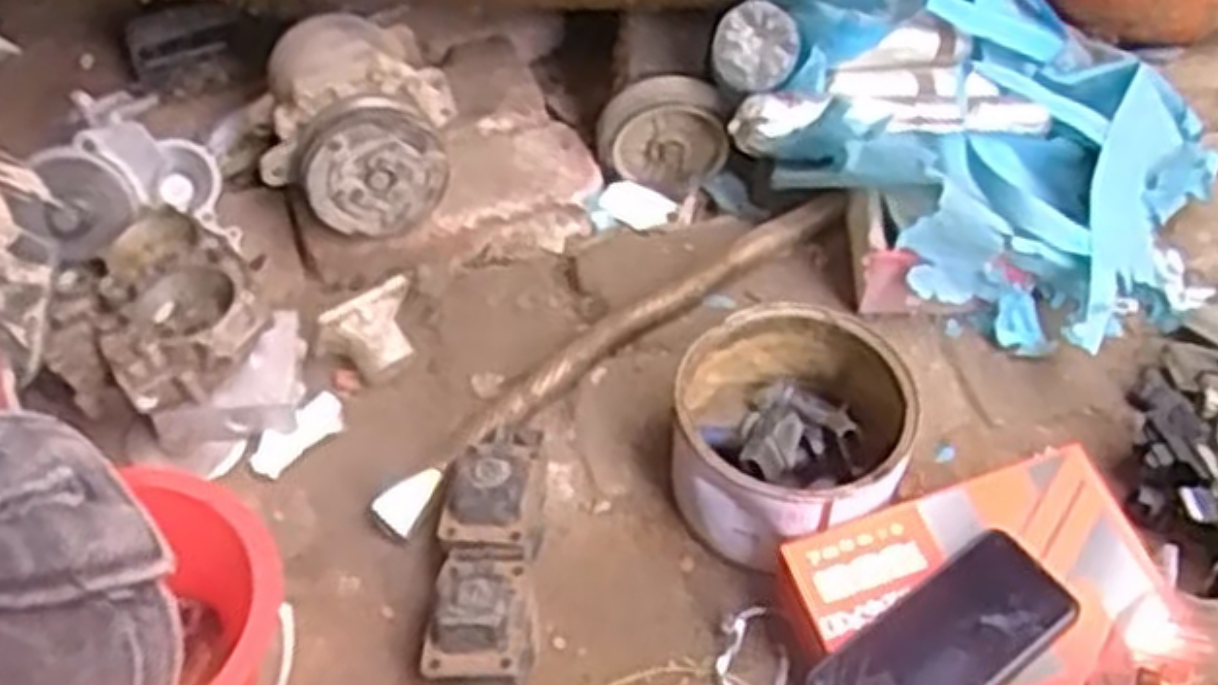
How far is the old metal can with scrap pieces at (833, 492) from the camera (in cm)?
89.4
